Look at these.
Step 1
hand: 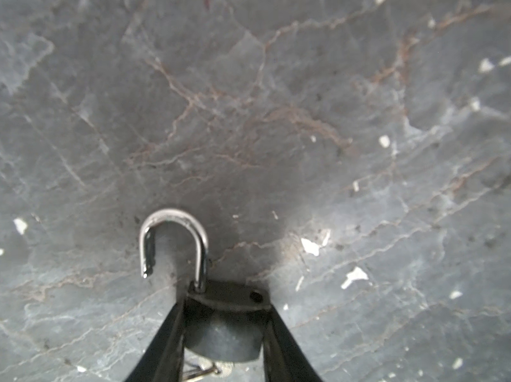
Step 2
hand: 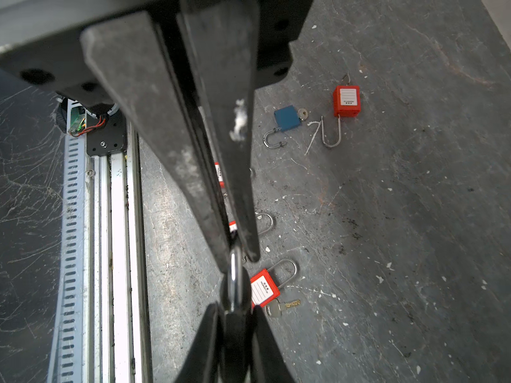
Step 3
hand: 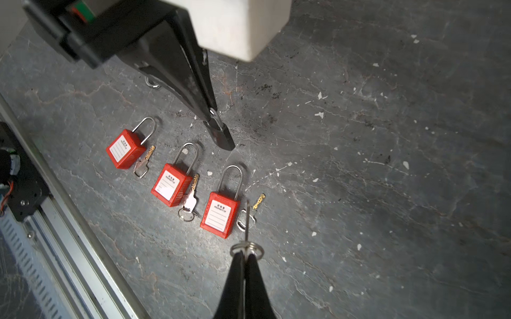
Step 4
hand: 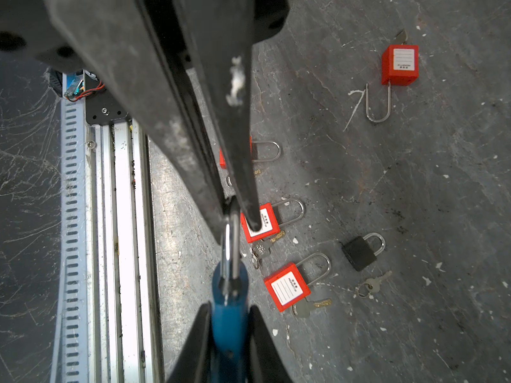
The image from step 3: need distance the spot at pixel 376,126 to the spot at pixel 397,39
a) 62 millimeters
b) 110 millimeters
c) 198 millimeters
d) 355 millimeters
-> b
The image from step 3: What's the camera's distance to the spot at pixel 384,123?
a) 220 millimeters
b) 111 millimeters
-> a
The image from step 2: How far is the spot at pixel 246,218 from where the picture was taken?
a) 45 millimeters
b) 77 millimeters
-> b
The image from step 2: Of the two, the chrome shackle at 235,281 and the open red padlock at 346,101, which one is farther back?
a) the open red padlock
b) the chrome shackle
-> a
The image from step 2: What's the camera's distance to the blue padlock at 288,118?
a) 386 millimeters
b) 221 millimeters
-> a
